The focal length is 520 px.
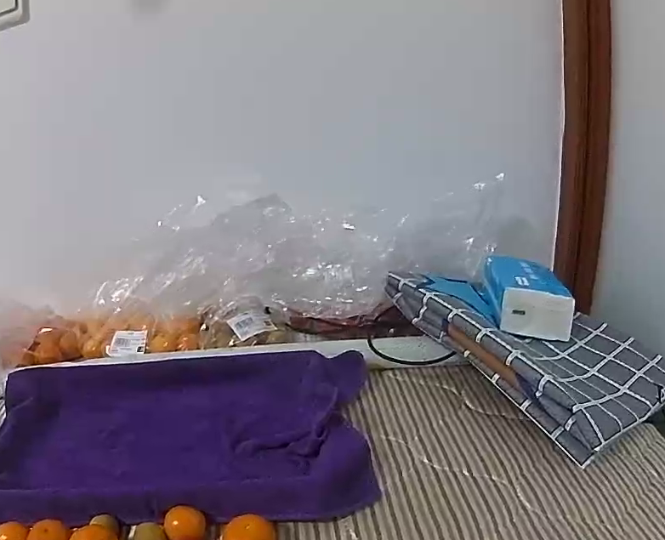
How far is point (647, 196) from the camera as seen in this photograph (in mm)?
604

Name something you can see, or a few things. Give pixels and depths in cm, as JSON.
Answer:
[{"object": "purple towel", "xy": [169, 439], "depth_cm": 47.6}, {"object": "blue-white box", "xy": [526, 299], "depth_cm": 56.8}]

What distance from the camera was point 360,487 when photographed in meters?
0.40

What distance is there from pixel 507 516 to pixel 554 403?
0.407 feet

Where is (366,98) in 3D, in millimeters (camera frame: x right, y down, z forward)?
(46, -238, 691)

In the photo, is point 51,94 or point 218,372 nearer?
point 218,372

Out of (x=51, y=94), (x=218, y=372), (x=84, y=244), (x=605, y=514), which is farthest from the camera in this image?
(x=84, y=244)

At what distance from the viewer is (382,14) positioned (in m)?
0.66

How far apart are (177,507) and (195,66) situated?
0.54 m

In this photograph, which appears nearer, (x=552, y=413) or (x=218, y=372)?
(x=552, y=413)

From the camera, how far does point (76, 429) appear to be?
49.2 centimetres

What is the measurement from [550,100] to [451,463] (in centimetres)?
56.7

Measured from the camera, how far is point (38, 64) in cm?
60.3

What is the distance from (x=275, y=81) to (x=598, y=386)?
0.54m

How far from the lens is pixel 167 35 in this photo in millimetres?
625

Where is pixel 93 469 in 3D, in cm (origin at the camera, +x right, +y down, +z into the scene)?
(-22.9, 17.8, 43.3)

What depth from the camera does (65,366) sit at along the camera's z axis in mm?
554

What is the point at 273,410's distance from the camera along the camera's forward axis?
0.51 m
